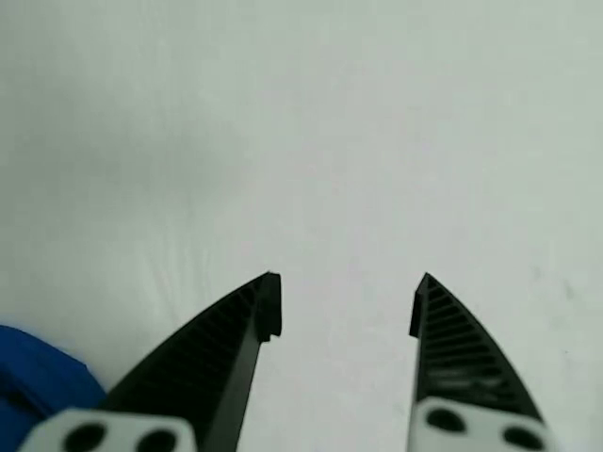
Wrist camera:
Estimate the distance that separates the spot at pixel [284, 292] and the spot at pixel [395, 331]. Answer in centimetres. approx 6.6 centimetres
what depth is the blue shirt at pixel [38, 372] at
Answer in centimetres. Depth: 22.8 centimetres.
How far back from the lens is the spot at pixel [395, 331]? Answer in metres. Somewhere near 0.237 metres.
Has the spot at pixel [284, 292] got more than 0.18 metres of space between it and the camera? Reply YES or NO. YES
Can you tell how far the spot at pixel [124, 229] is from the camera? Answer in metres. Depth: 0.240 metres.
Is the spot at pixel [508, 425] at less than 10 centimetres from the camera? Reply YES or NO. YES
